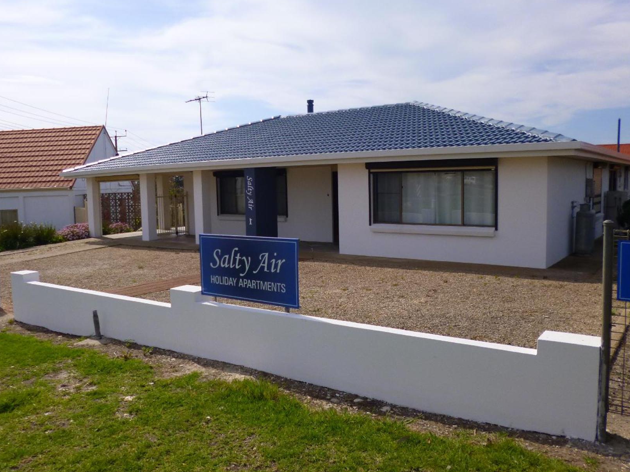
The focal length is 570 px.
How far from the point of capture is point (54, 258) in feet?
53.4

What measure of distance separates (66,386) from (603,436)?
16.7 feet

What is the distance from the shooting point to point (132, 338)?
7.54m

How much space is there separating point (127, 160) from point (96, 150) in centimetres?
885

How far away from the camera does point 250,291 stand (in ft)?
22.1

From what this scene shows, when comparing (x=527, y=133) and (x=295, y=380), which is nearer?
(x=295, y=380)

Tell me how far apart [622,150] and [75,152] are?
44.0 meters

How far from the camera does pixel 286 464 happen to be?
13.9ft

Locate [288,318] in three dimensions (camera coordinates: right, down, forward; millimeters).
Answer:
(-289, 885, 6082)

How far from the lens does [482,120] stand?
14413 mm

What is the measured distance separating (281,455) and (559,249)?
1076 centimetres

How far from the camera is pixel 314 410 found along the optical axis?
526 centimetres

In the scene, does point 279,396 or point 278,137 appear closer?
point 279,396

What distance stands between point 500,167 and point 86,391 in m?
9.67

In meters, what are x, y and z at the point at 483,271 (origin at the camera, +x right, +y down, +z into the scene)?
(3.50, 0.73, 12.02)

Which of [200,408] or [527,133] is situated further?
[527,133]

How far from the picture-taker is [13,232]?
62.7 ft

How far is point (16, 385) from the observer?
19.9 ft

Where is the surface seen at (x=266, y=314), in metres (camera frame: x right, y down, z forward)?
(-0.54, 0.87, 6.26)

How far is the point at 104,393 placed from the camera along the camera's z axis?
18.8ft

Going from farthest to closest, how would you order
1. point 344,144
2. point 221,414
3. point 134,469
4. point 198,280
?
1. point 344,144
2. point 198,280
3. point 221,414
4. point 134,469

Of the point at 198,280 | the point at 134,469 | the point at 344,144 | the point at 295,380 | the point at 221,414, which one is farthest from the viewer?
the point at 344,144

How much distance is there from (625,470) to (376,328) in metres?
2.28
